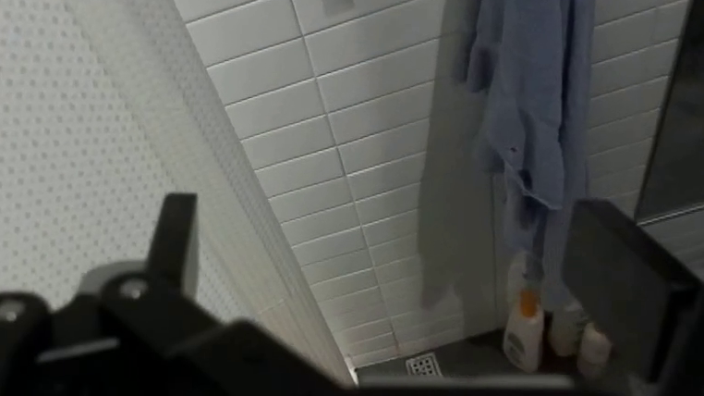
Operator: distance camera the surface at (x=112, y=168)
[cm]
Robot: Maybe 39.0 centimetres.
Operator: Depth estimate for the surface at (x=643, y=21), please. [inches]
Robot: It's 40.0 inches away.
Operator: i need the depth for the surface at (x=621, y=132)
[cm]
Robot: 123.6 centimetres, roughly.
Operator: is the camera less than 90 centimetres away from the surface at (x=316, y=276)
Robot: no
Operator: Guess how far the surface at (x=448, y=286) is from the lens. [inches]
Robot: The depth is 62.0 inches.
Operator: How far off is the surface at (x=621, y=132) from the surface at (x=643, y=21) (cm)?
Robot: Somewhere around 26.3 centimetres.
